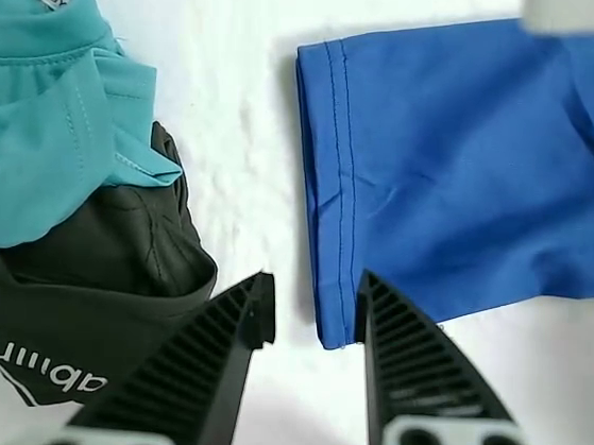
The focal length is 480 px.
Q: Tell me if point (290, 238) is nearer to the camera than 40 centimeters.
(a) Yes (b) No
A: (a)
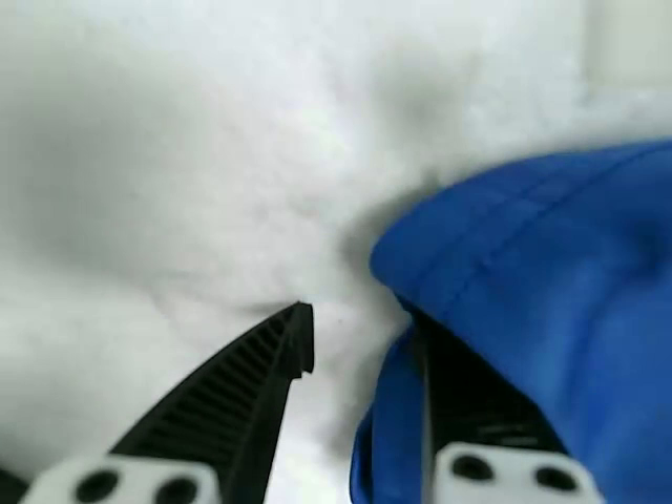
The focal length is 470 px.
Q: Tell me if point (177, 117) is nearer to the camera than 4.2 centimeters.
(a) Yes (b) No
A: (b)
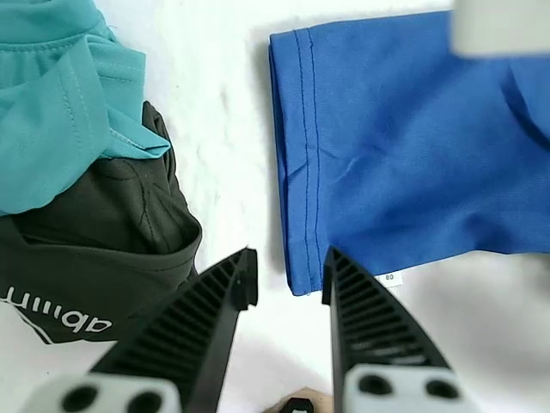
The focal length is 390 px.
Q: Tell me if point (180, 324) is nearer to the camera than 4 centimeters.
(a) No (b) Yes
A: (a)
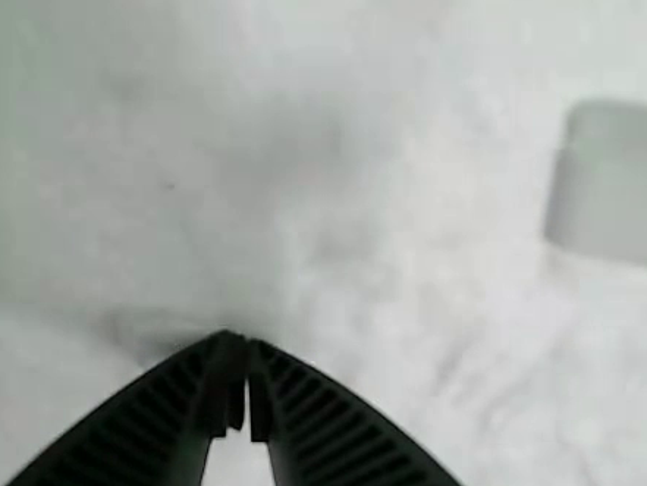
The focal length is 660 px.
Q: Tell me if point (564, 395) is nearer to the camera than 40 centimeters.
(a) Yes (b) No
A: (a)
